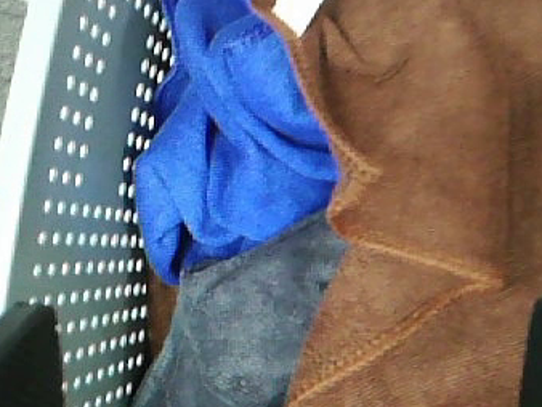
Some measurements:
Depth-wise, along the approach, the grey cloth @ [247, 362] lies in front of the fingers by 13.5 cm.
The blue cloth @ [231, 156] lies roughly 19.5 cm from the fingertips.
The sideways and vertical offset from the gripper's axis to the grey cloth @ [247, 362] is 1.3 cm left and 9.8 cm down.
To bring the tool in line with the towel @ [486, 122], nudge it right.
